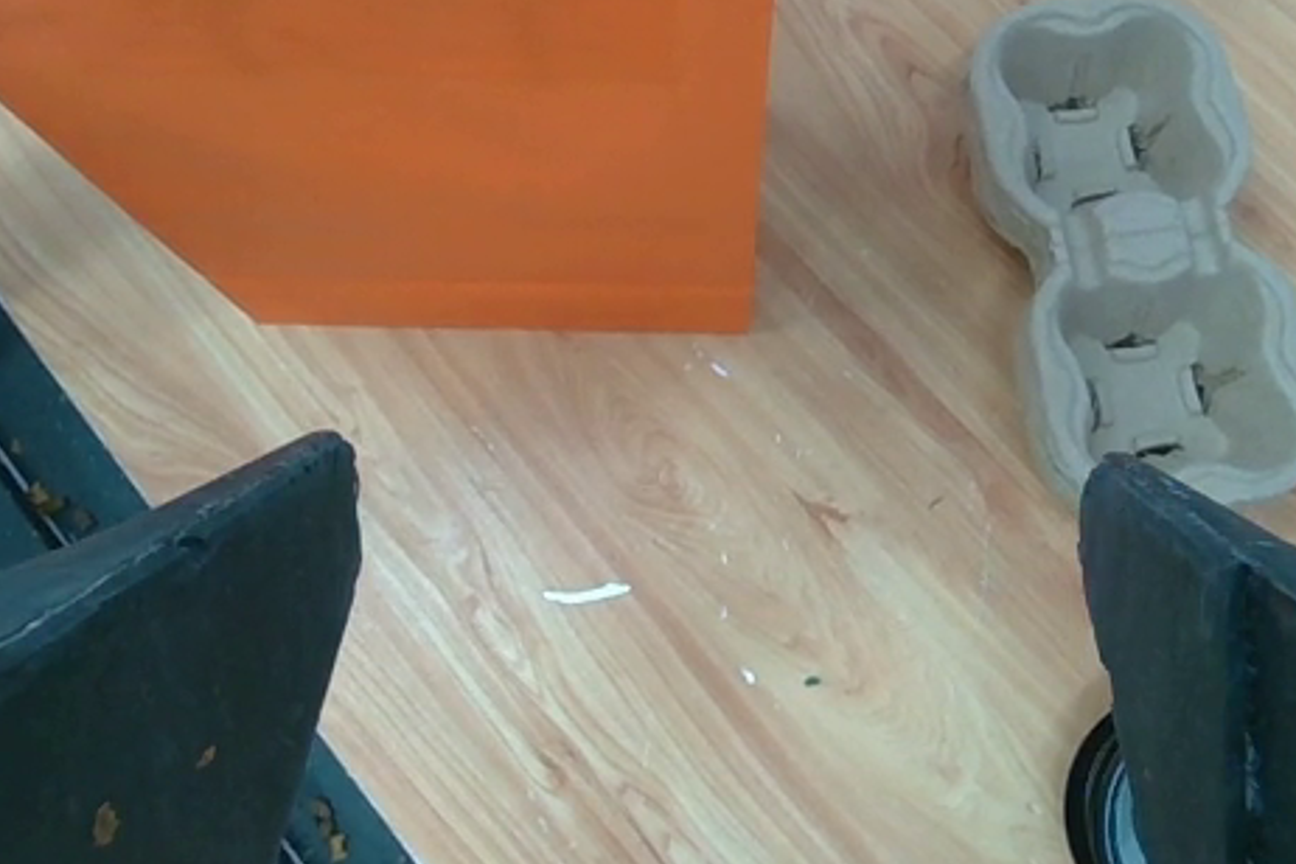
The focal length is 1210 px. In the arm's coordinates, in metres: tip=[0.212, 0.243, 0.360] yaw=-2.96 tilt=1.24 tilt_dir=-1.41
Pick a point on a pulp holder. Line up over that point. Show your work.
Pulp holder: at (1168, 368)
Spot straight below the gripper: (708, 677)
Error right in the picture: about 0.184 m
Error up in the picture: about 0.119 m
Picture right, in the arm's axes = (cos(yaw), sin(yaw)) = (cos(-2.96), sin(-2.96)) = (-0.984, -0.181)
Picture up, in the arm's axes = (-sin(yaw), cos(yaw)) = (0.181, -0.984)
Move = error right * picture right + error up * picture up = 0.184 * (-0.984, -0.181) + 0.119 * (0.181, -0.984) = (-0.160, -0.150) m
Goal = tip + move = (0.212, 0.243) + (-0.160, -0.150) = (0.052, 0.093) m
Distance to move = sqrt((-0.160)^2 + (-0.150)^2) = 0.219 m
Lined up before moving (within 0.02 m)? 0.219 >= 0.02, so no
